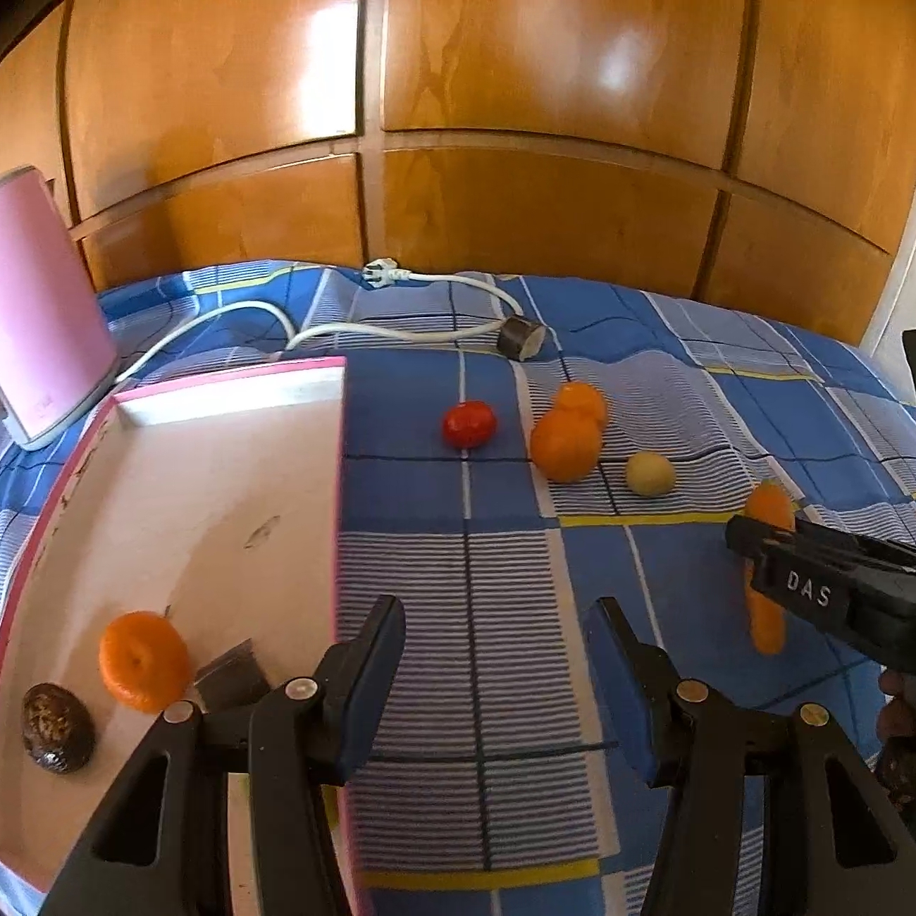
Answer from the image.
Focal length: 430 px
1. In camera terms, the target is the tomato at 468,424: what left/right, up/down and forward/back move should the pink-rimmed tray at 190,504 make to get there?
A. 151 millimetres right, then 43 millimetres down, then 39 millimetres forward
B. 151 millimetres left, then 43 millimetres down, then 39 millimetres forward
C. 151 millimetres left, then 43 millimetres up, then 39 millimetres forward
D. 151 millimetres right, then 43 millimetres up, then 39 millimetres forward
D
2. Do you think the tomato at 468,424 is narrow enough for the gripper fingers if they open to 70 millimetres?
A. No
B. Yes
B
